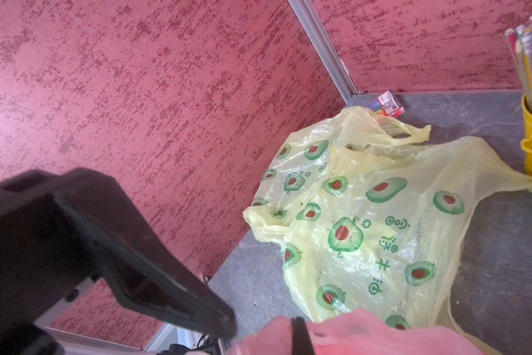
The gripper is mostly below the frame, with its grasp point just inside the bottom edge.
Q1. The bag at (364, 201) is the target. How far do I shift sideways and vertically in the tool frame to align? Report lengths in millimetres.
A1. Right: 141 millimetres, then down: 95 millimetres

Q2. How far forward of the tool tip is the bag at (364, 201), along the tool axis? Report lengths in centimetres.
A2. Around 30.9 centimetres

